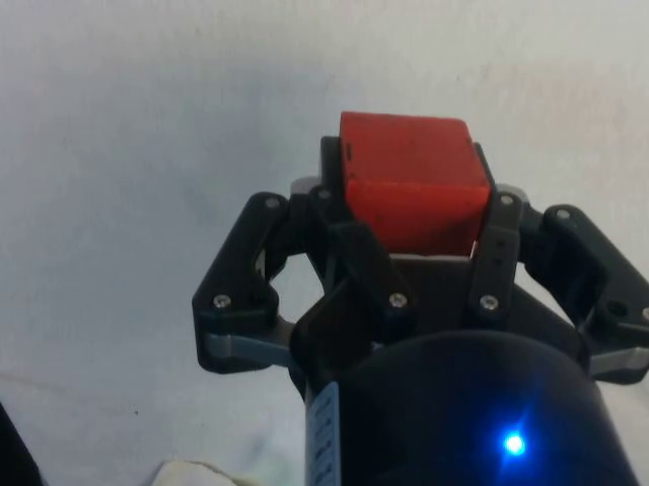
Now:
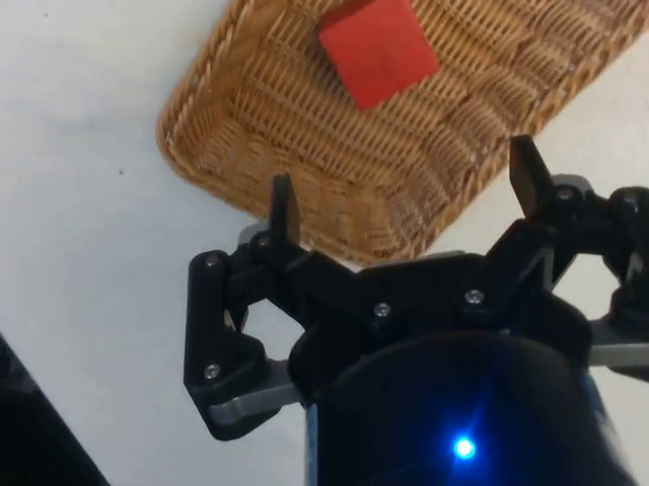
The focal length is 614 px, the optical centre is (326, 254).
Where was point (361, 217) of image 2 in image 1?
out of view
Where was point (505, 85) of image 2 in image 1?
out of view
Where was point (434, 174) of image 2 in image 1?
out of view
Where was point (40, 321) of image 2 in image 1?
out of view
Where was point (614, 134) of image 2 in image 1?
out of view
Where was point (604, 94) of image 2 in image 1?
out of view
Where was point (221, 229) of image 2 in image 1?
out of view
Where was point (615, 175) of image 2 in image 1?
out of view
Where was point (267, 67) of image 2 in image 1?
out of view
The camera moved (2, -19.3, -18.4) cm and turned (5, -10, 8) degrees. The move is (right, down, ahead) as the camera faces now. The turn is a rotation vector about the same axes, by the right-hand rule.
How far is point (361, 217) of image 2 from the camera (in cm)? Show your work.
Same point in image 1: out of view, so can't triangulate
Depth ≈ 43.3 cm
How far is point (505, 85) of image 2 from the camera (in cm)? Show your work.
Same point in image 1: out of view, so can't triangulate
Depth ≈ 37.8 cm
